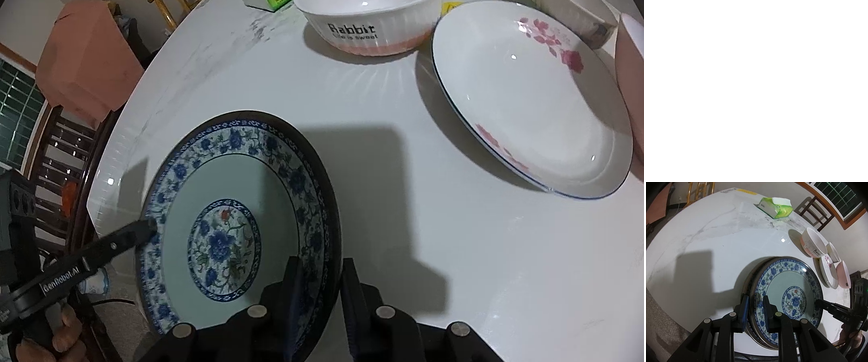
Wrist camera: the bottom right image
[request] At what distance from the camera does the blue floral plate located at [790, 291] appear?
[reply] 6.5 inches
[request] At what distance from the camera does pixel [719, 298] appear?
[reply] 5.3 inches
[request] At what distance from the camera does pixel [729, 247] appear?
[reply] 6.7 inches
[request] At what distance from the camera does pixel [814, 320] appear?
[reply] 6.0 inches
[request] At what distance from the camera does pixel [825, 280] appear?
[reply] 9.0 inches
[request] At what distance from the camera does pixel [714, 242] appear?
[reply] 6.4 inches
